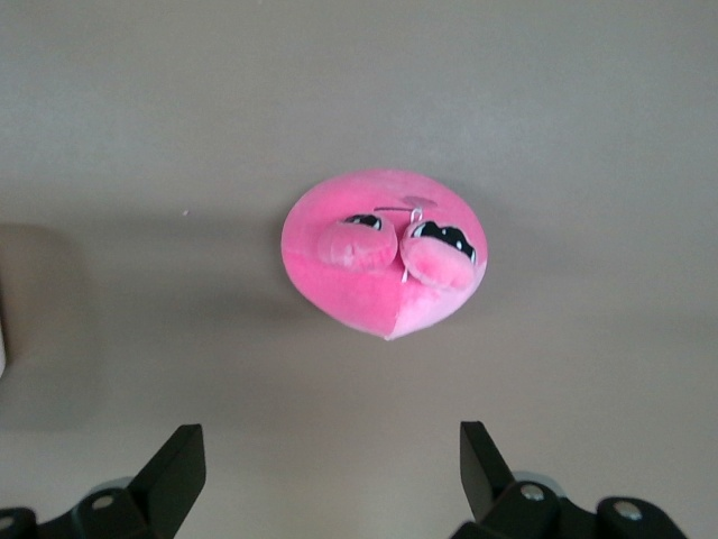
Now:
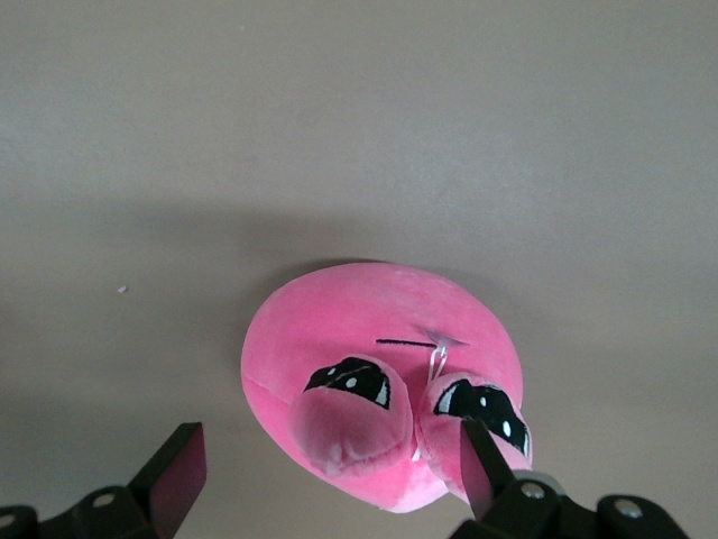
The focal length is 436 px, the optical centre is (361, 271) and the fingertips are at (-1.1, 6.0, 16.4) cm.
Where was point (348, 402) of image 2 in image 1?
[354, 227]
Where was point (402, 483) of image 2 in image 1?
[397, 301]
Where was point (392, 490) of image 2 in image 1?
[391, 308]
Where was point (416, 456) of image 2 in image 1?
[404, 278]
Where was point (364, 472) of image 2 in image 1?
[366, 262]
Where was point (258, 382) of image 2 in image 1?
[295, 250]
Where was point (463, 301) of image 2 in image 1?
[437, 188]
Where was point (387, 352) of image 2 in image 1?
[381, 214]
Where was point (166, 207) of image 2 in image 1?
[213, 146]
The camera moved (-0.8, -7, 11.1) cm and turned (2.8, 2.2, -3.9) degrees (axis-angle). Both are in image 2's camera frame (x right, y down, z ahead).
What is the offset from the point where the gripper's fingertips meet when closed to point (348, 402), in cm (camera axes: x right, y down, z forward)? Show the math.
Same point in image 1: (354, 227)
Lens distortion: small
Corrected for the turn = (354, 227) rotated by (-2.8, -2.2, 3.9) degrees = (340, 247)
Disparity in y = 247 − 402 = -155 px
Pixels from centre = 247 − 271 = -24 px
Depth = (focal length × move down − pixels from centre × move ahead) ÷ disparity = (436 × (-7) − (-24) × 11.1) ÷ (-155) = (-3052 − (-266.4)) ÷ (-155) = -2785.6 ÷ (-155) = 18.0 cm
Right of the camera = (x − centre x) × depth ÷ focal length = (348 − 361) × 18.0 ÷ 436 = -0.5 cm
Down from the camera = (y − centre y) × depth ÷ focal length = (402 − 271) × 18.0 ÷ 436 = 5.4 cm
From the fingertips = (right, down, depth) − fingertips = (-0.5, 5.4, 18.0) − (-1.1, 6.0, 16.4) = (0.6, -0.6, 1.6) cm
Between the fingers? no
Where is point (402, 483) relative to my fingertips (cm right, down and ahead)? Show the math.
Same point in image 1: (397, 301)
Lens distortion: small
Corrected for the turn = (397, 301) rotated by (-2.8, -2.2, 3.9) degrees = (377, 324)
Disparity in y = 324 − 483 = -159 px
Pixels from centre = 324 − 271 = 53 px
Depth = (focal length × move down − pixels from centre × move ahead) ÷ disparity = (436 × (-7) − 53 × 11.1) ÷ (-159) = (-3052 − 588.3) ÷ (-159) = -3640.3 ÷ (-159) = 22.9 cm
Right of the camera = (x − centre x) × depth ÷ focal length = (402 − 361) × 22.9 ÷ 436 = 2.2 cm
Down from the camera = (y − centre y) × depth ÷ focal length = (483 − 271) × 22.9 ÷ 436 = 11.1 cm
From the fingertips = (right, down, depth) − fingertips = (2.2, 11.1, 22.9) − (-1.1, 6.0, 16.4) = (3.3, 5.1, 6.5) cm
Between the fingers? no
